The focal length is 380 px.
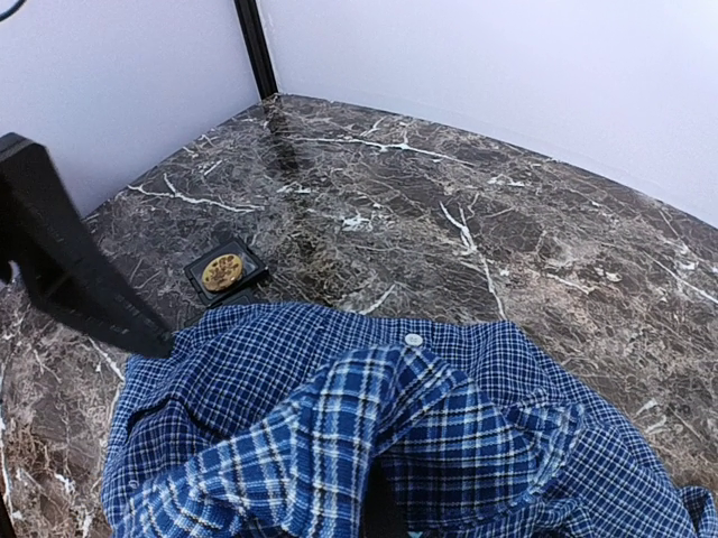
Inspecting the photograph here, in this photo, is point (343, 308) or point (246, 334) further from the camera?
point (343, 308)

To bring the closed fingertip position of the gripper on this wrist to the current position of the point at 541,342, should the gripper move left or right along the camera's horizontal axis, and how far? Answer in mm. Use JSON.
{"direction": "right", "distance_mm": 150}

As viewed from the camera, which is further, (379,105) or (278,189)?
(379,105)

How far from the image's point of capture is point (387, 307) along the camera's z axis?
1.039ft

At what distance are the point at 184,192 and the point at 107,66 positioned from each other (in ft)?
0.845

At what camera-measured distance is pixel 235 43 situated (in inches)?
24.55

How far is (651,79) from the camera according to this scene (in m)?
0.293

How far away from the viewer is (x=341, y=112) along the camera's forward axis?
594mm

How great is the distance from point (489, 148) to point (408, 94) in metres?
0.158

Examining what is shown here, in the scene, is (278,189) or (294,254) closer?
(294,254)

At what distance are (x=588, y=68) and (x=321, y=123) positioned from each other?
0.395m

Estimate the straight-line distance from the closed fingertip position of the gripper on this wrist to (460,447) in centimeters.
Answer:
3.6

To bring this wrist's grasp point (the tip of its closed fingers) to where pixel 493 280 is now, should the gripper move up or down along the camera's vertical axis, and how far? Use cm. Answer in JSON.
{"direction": "up", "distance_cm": 4.3}

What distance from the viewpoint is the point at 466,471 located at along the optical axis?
106 mm

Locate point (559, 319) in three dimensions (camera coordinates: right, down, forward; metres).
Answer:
(0.172, 0.041, 0.281)

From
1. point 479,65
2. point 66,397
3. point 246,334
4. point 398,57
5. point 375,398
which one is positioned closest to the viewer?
point 375,398

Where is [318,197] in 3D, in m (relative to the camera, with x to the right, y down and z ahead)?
(-0.035, -0.083, 0.435)

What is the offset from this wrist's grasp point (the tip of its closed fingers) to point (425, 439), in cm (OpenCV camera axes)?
(2.3, -0.1, 1.2)

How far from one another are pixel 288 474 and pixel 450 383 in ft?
0.182

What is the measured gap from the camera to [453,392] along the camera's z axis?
107 millimetres

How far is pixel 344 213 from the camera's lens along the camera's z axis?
0.408 m

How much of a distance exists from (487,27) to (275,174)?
13.17 inches

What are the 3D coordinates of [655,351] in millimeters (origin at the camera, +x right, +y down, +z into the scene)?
(253, 67, 242)

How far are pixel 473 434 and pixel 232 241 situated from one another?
0.338 metres

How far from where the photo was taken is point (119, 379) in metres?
0.299

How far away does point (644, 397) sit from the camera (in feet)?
0.723

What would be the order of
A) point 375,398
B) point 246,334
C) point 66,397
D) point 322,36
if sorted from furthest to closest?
1. point 322,36
2. point 66,397
3. point 246,334
4. point 375,398
